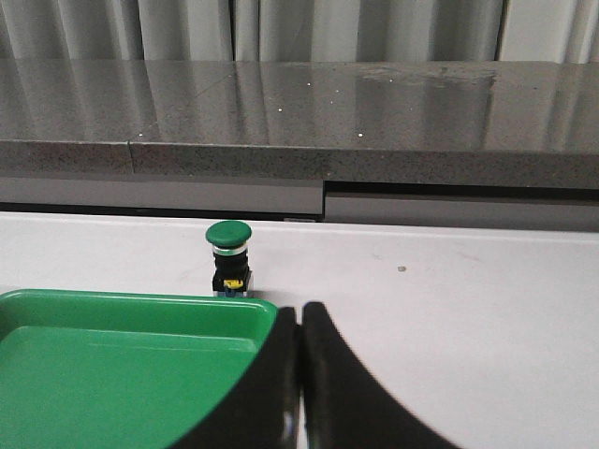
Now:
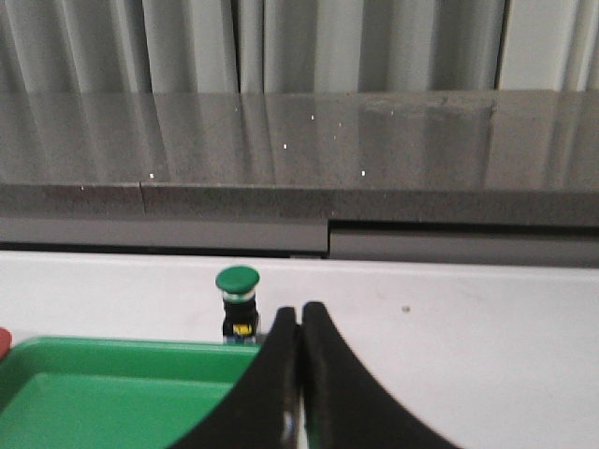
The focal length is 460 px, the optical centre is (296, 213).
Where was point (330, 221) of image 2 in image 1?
[326, 182]
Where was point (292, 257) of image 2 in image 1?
[285, 220]
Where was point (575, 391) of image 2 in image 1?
[574, 348]
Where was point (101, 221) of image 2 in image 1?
[89, 181]
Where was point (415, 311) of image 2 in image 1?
[411, 271]
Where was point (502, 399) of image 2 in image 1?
[499, 355]
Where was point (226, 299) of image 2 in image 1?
[216, 253]
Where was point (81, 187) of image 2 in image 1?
[68, 145]
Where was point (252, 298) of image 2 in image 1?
[243, 253]
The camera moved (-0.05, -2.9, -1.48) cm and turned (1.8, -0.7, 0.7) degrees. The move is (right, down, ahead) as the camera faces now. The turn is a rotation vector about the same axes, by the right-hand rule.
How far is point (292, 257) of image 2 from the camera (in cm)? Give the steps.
In image 1: (285, 220)
Lens distortion: small
Corrected for the turn = (285, 220) rotated by (-1.8, 0.7, -0.7) degrees = (291, 235)
Parallax in y = 235 − 257 = -22 px
Pixels from centre = 235 − 213 = 22 px
Depth = (focal length × move down − pixels from centre × move ahead) ÷ parallax = (460 × (-2.9) − 22 × (-1.48)) ÷ (-22) = (-1334 − (-32.56)) ÷ (-22) = -1301.44 ÷ (-22) = 59.2 cm
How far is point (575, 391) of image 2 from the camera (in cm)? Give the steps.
In image 1: (574, 348)
Lens distortion: small
Corrected for the turn = (574, 348) rotated by (-1.8, 0.7, -0.7) degrees = (586, 361)
Parallax in y = 361 − 391 = -30 px
Pixels from centre = 361 − 213 = 148 px
Depth = (focal length × move down − pixels from centre × move ahead) ÷ parallax = (460 × (-2.9) − 148 × (-1.48)) ÷ (-30) = (-1334 − (-219.04)) ÷ (-30) = -1114.96 ÷ (-30) = 37.2 cm
